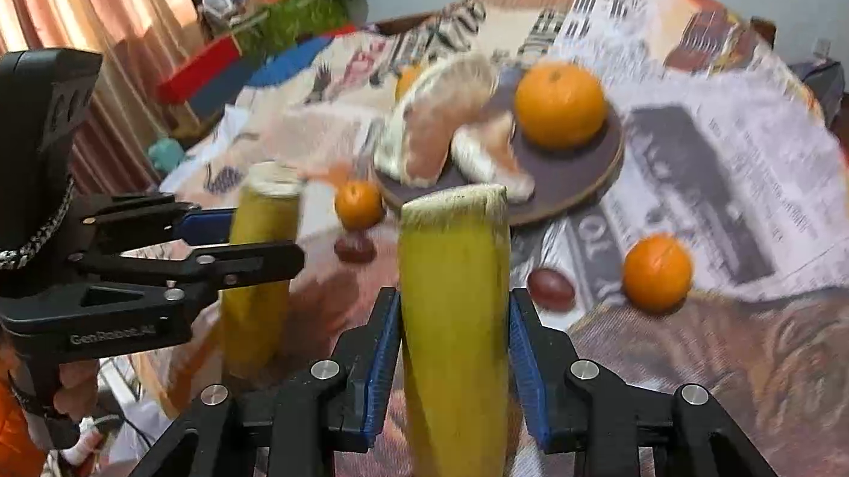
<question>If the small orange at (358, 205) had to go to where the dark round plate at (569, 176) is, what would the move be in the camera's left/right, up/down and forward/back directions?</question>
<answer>142 millimeters right, 20 millimeters up, 6 millimeters back.</answer>
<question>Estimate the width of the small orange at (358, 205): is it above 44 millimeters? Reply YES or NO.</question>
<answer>NO.</answer>
